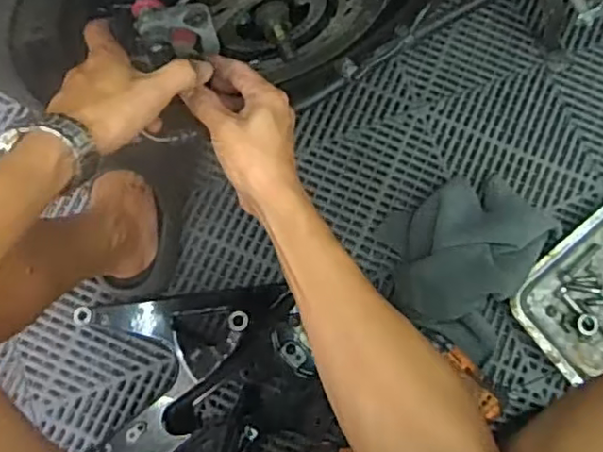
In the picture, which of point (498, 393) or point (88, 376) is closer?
point (498, 393)

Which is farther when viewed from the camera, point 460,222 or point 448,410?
point 460,222

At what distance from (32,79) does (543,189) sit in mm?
620

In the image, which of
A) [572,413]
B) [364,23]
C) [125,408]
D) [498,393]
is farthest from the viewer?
[125,408]

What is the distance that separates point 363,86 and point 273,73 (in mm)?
232

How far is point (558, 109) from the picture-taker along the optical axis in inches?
32.46

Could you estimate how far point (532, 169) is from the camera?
2.664 feet

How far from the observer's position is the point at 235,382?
0.802 m

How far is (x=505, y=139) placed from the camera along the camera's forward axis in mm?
823

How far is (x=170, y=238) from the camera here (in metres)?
0.823

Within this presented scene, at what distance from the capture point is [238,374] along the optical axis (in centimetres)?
79.9

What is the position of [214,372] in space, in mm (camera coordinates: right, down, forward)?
(-99, 175, 767)

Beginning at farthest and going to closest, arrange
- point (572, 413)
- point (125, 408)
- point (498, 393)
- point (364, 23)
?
point (125, 408) → point (498, 393) → point (364, 23) → point (572, 413)

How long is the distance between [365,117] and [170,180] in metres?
0.274

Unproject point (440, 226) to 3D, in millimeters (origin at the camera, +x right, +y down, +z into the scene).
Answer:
(173, 0, 737)

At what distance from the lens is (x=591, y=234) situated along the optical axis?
77.1 centimetres

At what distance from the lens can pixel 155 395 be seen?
0.806 metres

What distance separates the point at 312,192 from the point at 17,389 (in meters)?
0.440

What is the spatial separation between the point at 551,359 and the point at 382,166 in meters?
0.333

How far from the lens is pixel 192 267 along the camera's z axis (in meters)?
0.826

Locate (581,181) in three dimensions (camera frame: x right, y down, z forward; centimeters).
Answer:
(38.9, -6.1, 79.9)

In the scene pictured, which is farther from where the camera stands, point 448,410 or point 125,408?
point 125,408

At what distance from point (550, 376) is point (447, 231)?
0.779 ft
